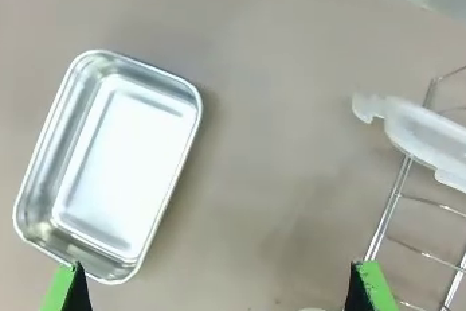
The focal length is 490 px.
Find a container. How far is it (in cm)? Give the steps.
Position in the image: (124, 117)
Edge pixels: (40, 138), (171, 192)
Size in the image = √((171 − 40)² + (192 − 138)²) = 142 px
Real size ≈ 12.8 cm
Depth = focal length × real size / size in the image = 490 × 12.8 / 142 = 44.2 cm
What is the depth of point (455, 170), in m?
0.249
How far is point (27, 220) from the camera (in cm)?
42.6
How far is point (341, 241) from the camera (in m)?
0.410
